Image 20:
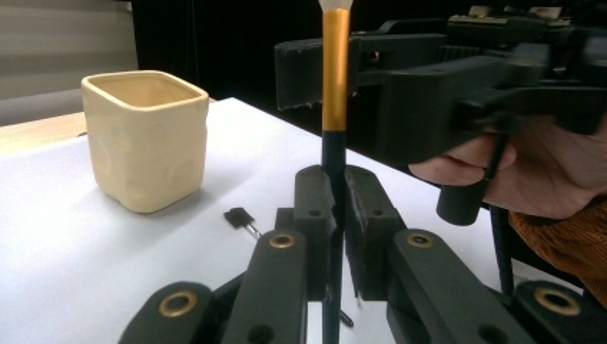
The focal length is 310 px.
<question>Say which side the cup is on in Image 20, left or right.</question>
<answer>left</answer>
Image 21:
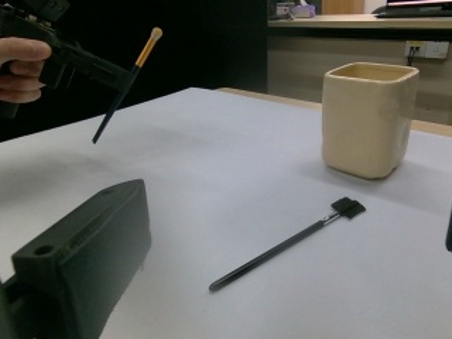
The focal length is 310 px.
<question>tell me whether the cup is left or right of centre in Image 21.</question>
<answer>right</answer>
